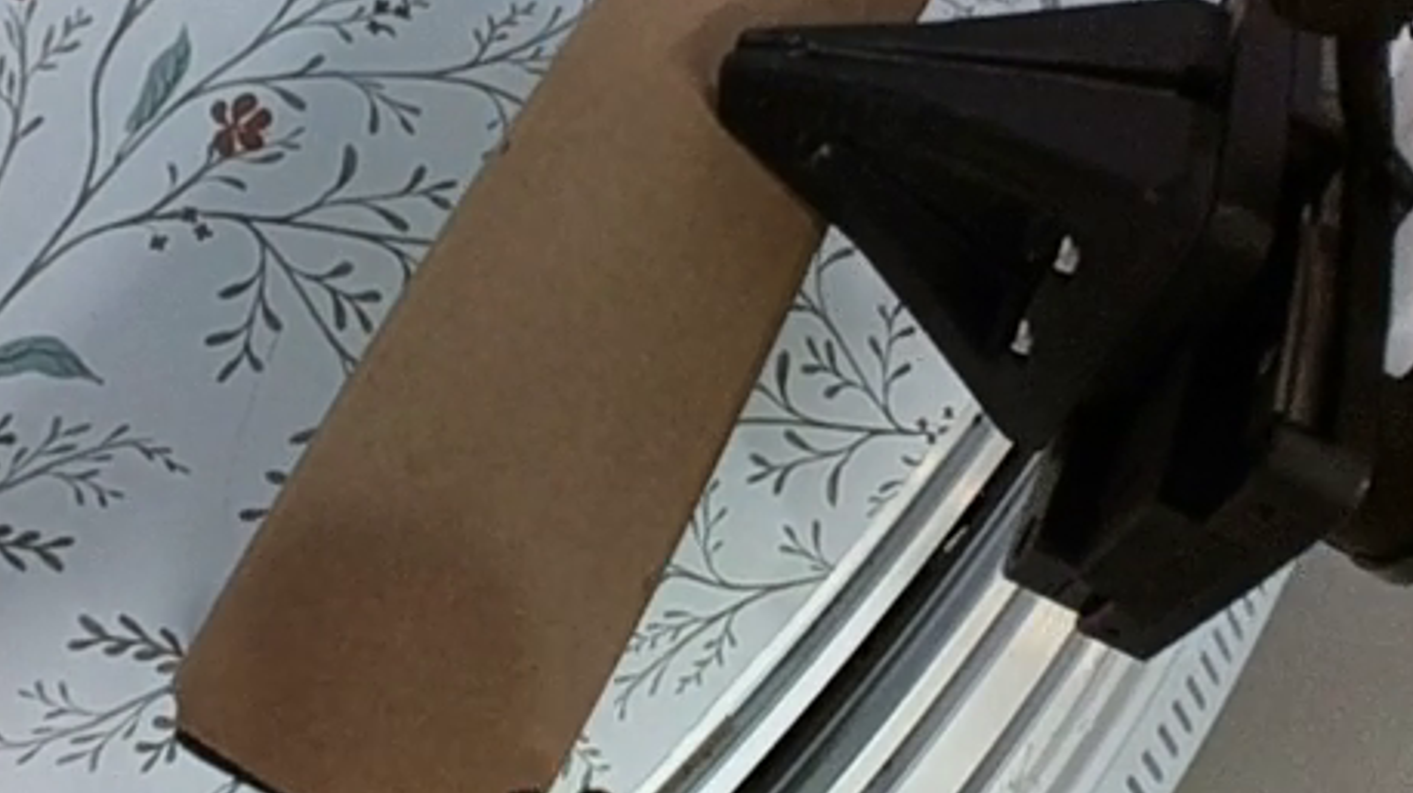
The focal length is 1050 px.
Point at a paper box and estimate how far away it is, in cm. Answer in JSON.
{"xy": [566, 340], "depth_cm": 15.6}
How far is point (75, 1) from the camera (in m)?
0.228
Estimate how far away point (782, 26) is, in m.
0.164
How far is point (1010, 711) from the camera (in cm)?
28.2
